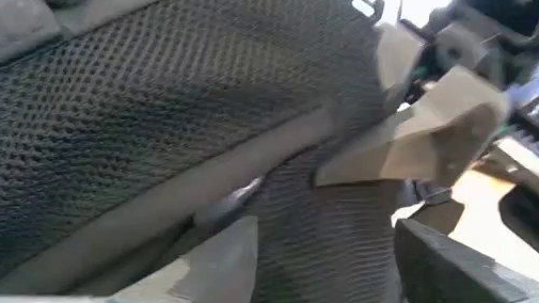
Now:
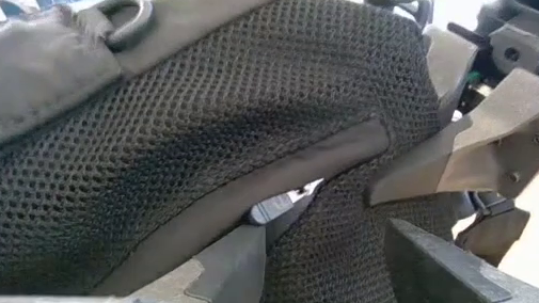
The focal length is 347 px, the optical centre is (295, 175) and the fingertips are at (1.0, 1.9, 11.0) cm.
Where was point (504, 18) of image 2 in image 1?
[451, 18]
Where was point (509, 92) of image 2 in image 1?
[447, 88]
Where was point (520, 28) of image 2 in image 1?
[464, 29]
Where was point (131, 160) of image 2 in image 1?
[64, 130]
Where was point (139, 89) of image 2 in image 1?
[78, 51]
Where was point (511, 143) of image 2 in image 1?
[448, 136]
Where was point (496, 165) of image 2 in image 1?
[435, 156]
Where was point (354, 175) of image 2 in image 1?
[301, 159]
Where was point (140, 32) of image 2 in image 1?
out of view
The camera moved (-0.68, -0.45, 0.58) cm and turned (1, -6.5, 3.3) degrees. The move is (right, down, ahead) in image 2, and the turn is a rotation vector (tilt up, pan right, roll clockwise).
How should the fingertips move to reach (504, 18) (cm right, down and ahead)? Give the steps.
Same point in image 1: (451, 18)
Lens distortion: small, but the parallax is too slight for a reliable depth
Depth by eye ≈ 16.7 cm
Right of the camera ≈ 10.2 cm
Down from the camera ≈ -7.7 cm
Offset = (right, down, depth) - fingertips = (10.2, -7.7, 16.7) - (1.0, 1.9, 11.0) = (9.2, -9.6, 5.7) cm
Would the fingertips close on that exact spot? no
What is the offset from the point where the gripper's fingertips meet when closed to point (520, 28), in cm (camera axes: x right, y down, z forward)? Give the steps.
Same point in image 1: (464, 29)
Lens distortion: small, but the parallax is too slight for a reliable depth
Depth by eye ≈ 15.8 cm
Right of the camera ≈ 10.4 cm
Down from the camera ≈ -6.8 cm
Offset = (right, down, depth) - fingertips = (10.4, -6.8, 15.8) - (1.0, 1.9, 11.0) = (9.4, -8.7, 4.8) cm
Would the fingertips close on that exact spot? no
